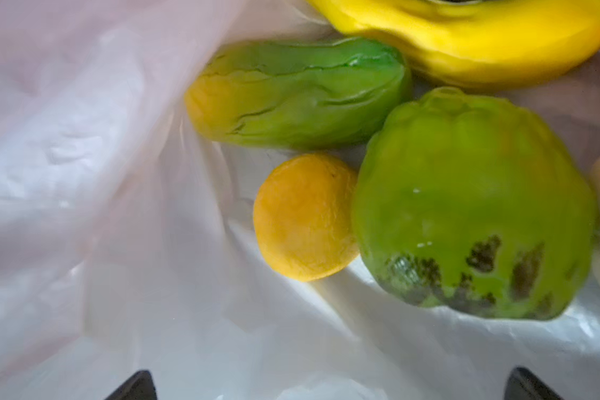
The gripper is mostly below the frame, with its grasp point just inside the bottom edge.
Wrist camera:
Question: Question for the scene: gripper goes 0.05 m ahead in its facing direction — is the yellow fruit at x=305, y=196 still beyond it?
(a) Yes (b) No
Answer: a

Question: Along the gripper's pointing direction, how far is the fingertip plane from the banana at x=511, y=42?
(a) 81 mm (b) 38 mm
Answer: a

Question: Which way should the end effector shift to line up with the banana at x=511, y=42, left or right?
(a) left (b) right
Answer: b

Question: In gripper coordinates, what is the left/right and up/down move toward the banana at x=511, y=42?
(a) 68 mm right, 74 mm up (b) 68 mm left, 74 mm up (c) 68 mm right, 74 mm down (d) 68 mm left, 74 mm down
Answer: a

